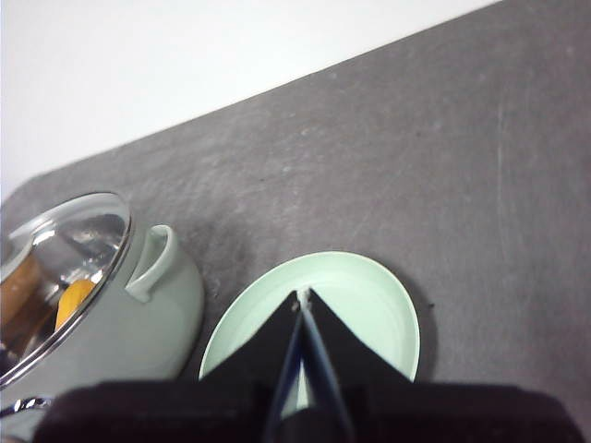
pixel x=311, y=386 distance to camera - 11 centimetres
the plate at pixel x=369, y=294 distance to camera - 37 centimetres
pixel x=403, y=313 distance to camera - 34 centimetres
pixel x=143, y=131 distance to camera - 91 centimetres
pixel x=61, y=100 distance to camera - 88 centimetres
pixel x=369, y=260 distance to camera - 38 centimetres
